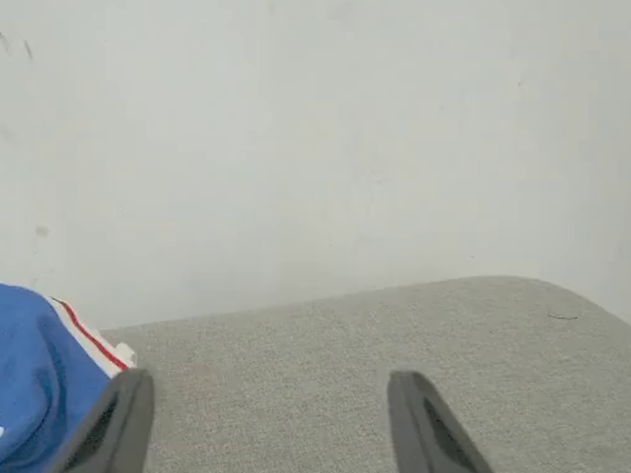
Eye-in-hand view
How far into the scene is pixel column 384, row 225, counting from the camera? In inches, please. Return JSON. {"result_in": 25.0}
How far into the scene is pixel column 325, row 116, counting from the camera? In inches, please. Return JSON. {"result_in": 22.7}
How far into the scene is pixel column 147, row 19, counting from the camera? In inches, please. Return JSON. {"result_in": 20.2}
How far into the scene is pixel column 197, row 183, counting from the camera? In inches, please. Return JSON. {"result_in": 22.5}
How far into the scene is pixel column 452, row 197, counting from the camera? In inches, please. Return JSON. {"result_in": 25.3}
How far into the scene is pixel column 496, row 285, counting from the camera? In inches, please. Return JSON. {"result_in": 20.6}
